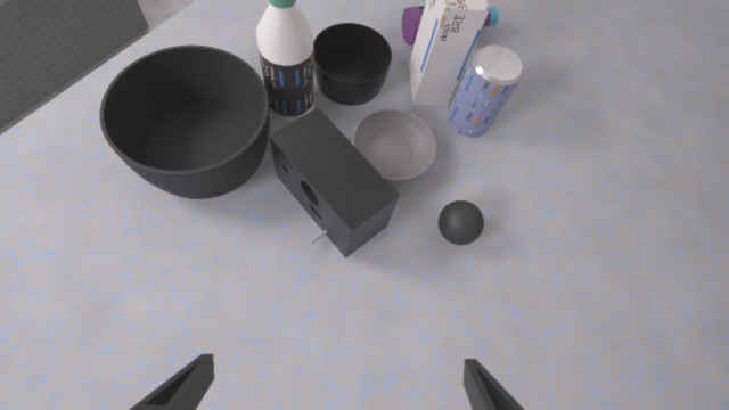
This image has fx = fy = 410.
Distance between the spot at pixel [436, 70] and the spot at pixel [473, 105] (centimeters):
7.0
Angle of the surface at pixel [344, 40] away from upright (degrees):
6
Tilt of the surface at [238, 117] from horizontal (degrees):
0
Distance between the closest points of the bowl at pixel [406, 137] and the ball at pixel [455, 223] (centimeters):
5.3
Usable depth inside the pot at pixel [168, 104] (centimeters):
8.7
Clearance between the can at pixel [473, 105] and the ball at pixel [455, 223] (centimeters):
12.3
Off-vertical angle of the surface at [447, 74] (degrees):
0
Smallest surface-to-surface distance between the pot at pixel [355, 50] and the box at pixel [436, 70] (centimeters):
3.9
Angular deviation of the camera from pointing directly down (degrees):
26
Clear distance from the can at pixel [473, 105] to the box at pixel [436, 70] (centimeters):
0.7
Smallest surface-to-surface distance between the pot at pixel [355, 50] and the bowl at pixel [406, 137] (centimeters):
3.2
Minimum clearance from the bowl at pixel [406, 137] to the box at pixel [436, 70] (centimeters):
4.1
